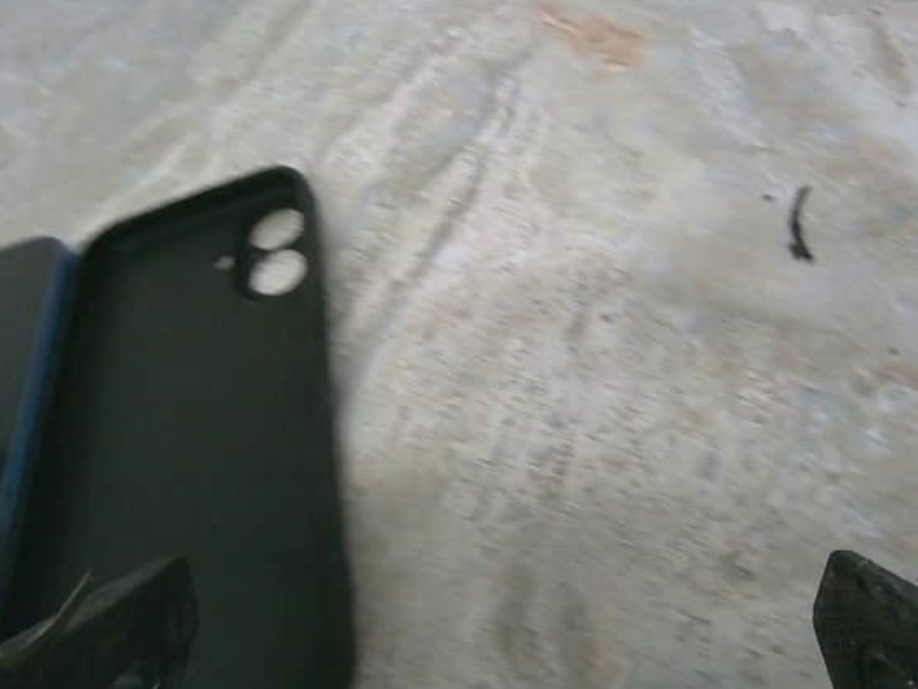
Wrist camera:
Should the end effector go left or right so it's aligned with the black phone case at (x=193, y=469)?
My answer: left.
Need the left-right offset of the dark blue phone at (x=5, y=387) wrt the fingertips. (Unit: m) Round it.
Just about 0.13 meters to the left.
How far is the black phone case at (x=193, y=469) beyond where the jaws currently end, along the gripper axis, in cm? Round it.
About 5 centimeters, forward only.
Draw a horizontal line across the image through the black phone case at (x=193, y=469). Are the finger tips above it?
No.
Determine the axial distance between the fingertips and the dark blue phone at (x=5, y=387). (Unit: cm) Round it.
I'd say 7 centimeters.
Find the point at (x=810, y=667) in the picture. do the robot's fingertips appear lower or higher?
In the picture, the robot's fingertips appear higher than the point at (x=810, y=667).
